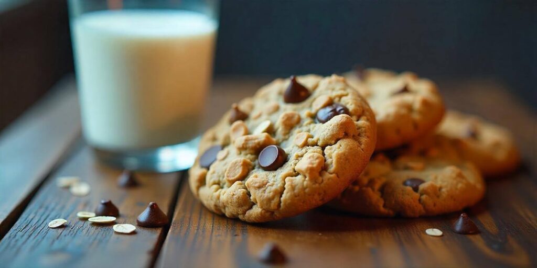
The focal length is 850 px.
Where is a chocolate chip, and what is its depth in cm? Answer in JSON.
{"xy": [331, 112], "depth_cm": 37.9}
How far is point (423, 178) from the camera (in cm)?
39.3
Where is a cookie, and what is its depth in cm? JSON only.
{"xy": [284, 149], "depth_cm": 37.8}
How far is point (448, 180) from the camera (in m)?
0.390
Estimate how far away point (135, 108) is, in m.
0.448
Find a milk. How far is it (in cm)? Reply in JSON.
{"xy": [142, 76], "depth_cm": 44.1}
